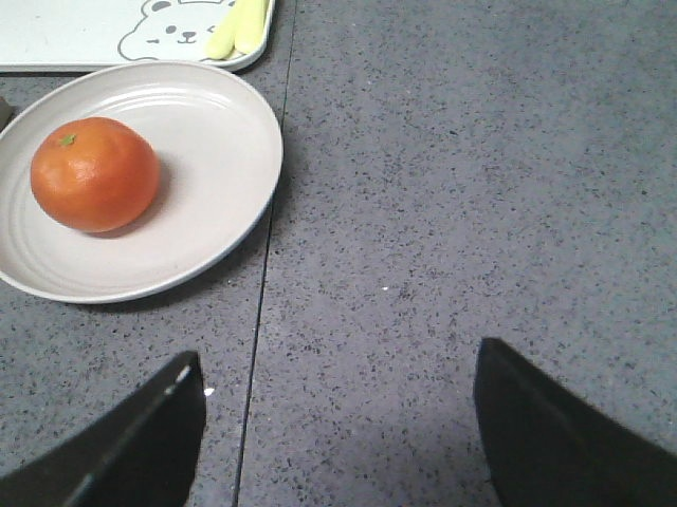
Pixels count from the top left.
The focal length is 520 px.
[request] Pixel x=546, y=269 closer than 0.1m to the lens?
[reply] No
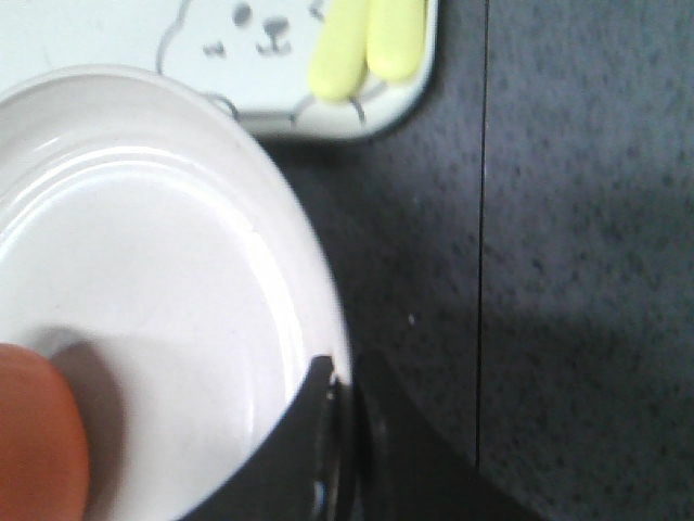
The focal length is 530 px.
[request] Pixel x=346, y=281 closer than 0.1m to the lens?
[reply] No
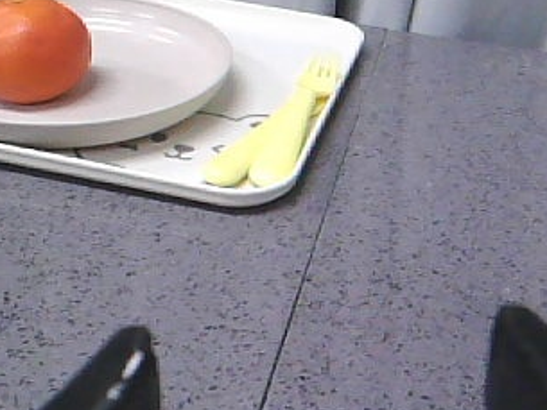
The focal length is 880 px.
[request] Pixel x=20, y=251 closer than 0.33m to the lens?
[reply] No
